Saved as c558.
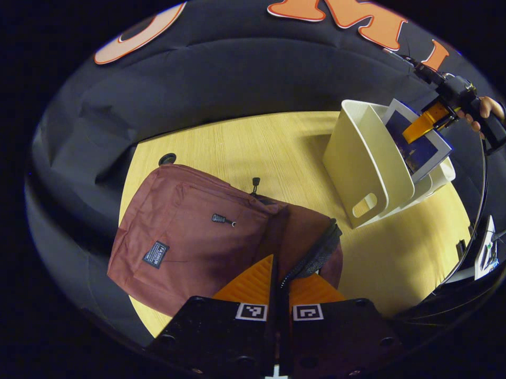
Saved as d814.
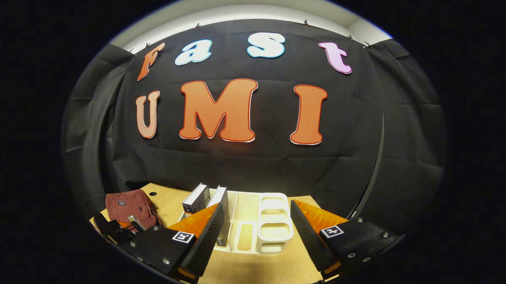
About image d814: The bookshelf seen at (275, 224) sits 30cm from the camera.
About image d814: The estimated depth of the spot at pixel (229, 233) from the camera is 38cm.
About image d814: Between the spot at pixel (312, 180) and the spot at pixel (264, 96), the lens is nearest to the spot at pixel (264, 96).
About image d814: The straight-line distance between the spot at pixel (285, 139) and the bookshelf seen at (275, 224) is 38cm.
